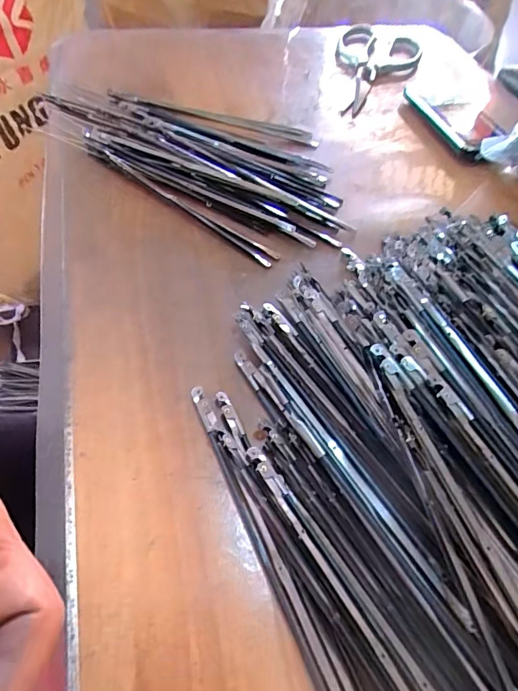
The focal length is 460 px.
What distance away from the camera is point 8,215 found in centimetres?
76.1

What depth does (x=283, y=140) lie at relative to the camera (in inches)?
16.48

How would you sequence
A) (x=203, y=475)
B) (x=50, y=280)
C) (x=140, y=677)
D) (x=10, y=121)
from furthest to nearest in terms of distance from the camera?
1. (x=10, y=121)
2. (x=50, y=280)
3. (x=203, y=475)
4. (x=140, y=677)

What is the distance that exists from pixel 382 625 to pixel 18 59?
882 mm

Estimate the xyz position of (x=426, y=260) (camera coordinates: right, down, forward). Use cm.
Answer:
(10.1, -5.2, 27.7)

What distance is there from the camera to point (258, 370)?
0.258 m

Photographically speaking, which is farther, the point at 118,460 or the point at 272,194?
the point at 272,194

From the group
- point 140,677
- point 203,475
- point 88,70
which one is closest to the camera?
point 140,677

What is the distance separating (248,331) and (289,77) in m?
0.385

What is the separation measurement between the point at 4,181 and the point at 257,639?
0.812 meters

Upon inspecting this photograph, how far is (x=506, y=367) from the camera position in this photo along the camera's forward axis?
0.231 m

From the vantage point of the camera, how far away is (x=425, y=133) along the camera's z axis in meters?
0.453

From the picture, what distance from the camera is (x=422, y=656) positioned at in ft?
0.604

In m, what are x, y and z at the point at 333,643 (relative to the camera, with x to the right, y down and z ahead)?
(0.030, 0.121, 0.186)

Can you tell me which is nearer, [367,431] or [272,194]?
[367,431]

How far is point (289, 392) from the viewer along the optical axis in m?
0.248

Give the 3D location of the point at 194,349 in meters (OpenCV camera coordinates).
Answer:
(-0.039, 0.002, 0.277)

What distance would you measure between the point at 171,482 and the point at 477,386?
159 mm

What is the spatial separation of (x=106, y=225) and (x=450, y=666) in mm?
325

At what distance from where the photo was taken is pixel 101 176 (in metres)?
0.367

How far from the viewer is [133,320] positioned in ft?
0.935

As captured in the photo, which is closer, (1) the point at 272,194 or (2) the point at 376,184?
(1) the point at 272,194

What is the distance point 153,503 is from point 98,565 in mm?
34
